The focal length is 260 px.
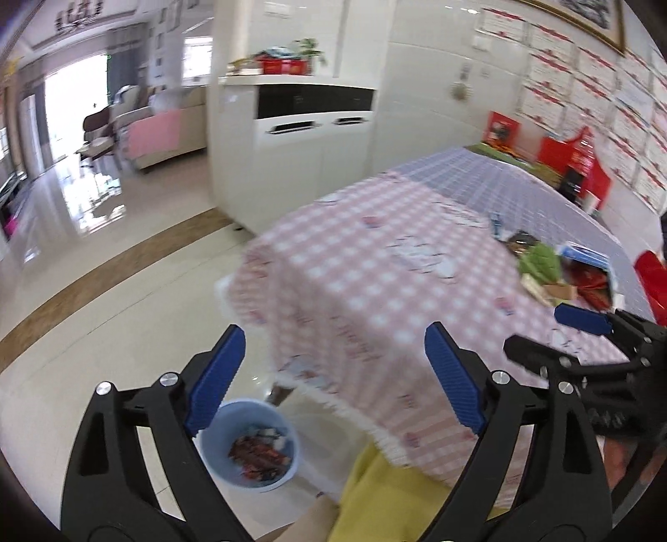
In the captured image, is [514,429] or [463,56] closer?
[514,429]

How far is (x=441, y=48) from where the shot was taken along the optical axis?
99.4cm

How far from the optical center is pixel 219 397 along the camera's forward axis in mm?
78

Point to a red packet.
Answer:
[592, 288]

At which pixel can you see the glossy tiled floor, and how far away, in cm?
(125, 313), 88.0 cm

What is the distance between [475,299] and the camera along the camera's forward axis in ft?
0.775

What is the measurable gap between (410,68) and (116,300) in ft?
6.725

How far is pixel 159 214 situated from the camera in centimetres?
149.5

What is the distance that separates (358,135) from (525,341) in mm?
1565

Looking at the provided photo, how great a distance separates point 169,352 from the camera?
2.651 ft

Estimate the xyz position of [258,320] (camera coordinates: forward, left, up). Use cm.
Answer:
(41.9, 13.0, -10.8)

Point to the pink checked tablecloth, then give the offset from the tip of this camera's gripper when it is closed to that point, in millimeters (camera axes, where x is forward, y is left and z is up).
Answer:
[359, 275], offset (111, -23, 18)

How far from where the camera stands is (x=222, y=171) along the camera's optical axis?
129.7cm

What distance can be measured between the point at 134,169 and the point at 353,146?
2380 mm

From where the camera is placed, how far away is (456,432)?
6.64 inches

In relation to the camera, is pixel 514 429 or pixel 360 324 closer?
pixel 514 429

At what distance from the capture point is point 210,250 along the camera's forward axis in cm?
129.2

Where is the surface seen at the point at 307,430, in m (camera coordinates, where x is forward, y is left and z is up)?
(0.705, 0.088, -0.568)

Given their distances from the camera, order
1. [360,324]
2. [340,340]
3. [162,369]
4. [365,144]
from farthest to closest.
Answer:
[365,144] → [162,369] → [340,340] → [360,324]

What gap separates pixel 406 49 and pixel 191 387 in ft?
5.675
